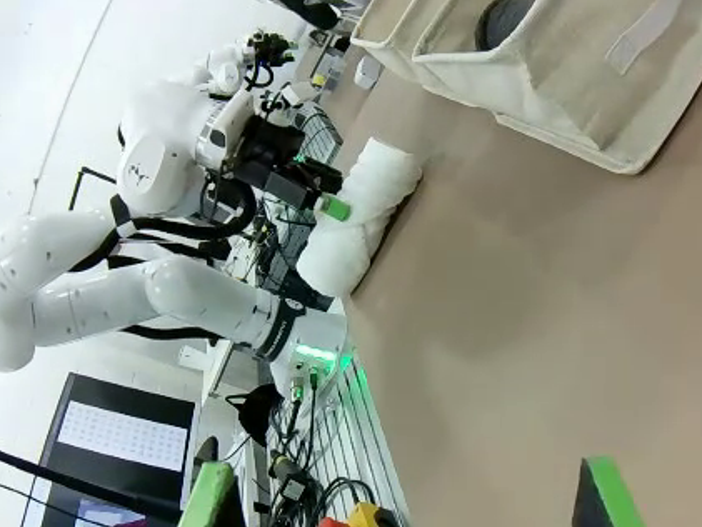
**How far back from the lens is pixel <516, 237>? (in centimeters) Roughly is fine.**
about 50 cm

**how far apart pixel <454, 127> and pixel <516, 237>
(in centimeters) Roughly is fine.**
about 28 cm

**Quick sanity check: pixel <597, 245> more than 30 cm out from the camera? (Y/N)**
Y

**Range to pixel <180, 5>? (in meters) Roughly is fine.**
about 4.41 m

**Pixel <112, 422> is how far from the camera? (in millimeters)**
about 1328 mm

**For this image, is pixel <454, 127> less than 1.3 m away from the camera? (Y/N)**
Y

